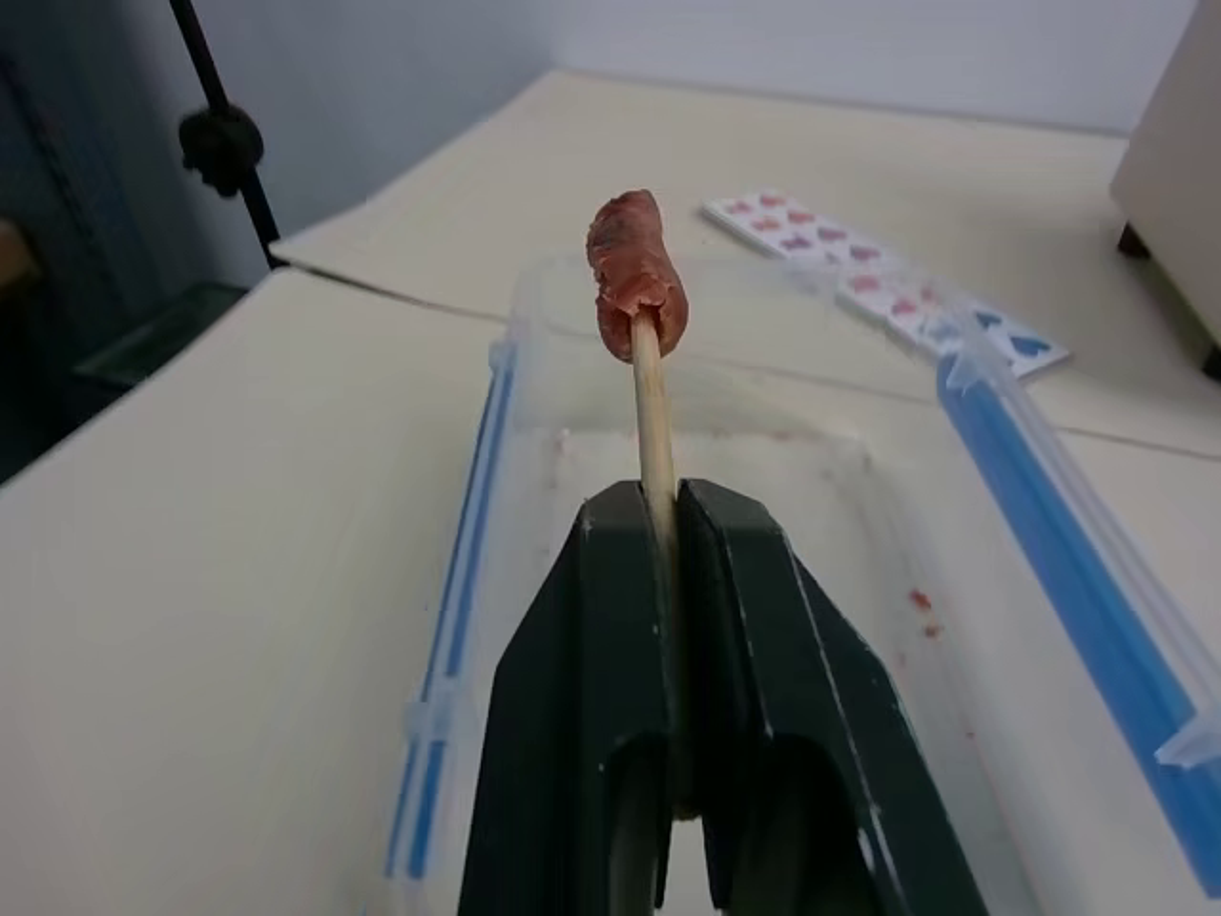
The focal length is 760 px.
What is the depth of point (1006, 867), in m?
0.17
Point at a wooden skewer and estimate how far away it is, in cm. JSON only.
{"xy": [653, 409], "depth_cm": 11.0}
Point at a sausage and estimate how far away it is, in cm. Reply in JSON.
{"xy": [630, 273], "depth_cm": 13.5}
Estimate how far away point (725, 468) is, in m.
0.27
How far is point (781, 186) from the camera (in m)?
0.48
